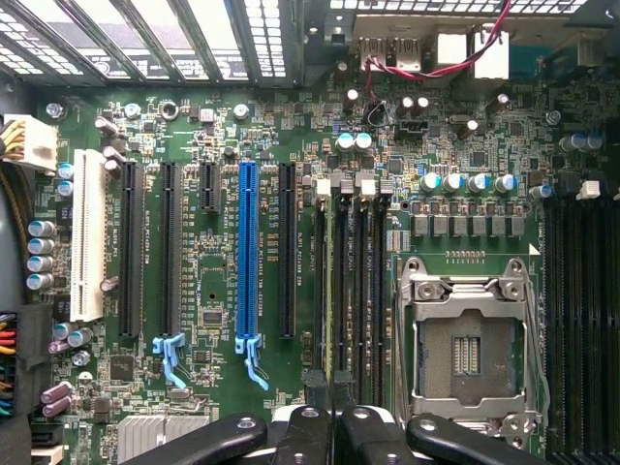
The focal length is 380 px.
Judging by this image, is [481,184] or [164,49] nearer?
[164,49]

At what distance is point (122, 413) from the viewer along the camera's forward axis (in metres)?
0.200

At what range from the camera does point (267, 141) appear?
207 mm

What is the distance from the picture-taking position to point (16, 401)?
0.579 feet

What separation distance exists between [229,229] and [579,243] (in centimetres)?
19.0

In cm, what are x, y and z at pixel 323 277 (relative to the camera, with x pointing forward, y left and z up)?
(20.3, -0.7, -2.2)

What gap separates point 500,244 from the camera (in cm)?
20.7

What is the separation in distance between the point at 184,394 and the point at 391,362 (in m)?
0.111

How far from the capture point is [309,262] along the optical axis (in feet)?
0.673

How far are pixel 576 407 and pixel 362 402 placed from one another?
11.5cm

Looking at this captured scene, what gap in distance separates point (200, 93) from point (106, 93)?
0.051 metres

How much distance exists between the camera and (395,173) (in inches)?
8.15

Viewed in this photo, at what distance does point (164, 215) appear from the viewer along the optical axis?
200 mm

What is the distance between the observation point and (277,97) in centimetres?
20.8

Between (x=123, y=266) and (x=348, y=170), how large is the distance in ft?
0.421

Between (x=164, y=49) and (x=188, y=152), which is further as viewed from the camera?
(x=188, y=152)

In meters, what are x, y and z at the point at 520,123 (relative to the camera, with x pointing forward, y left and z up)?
(0.210, -0.117, 0.063)

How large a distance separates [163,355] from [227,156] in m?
0.111

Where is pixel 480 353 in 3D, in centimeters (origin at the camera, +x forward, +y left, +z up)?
(20.2, -9.2, -6.2)

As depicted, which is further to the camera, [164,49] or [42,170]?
[42,170]

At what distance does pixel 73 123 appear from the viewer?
205 millimetres
